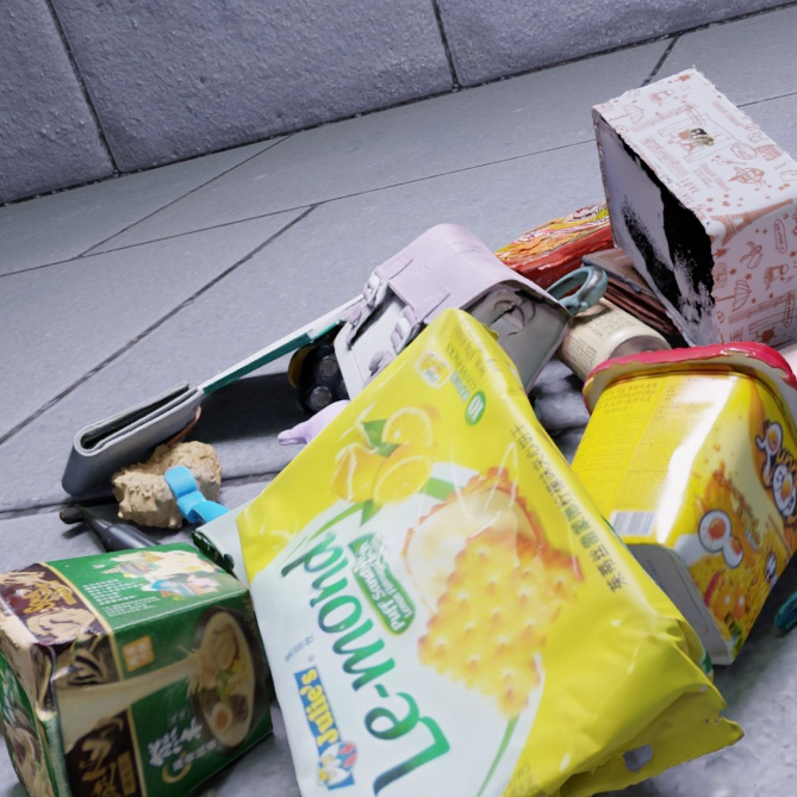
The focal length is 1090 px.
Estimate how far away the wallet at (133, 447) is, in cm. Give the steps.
Endpoints: (65, 493), (192, 385)
Actual span ≈ 12.9 cm
Apparent span = √((192 - 65)² + (493 - 385)²) = 167 px
Distance = focal length × actual span / apparent span = 1090 × 12.9 / 167 = 84.2 cm
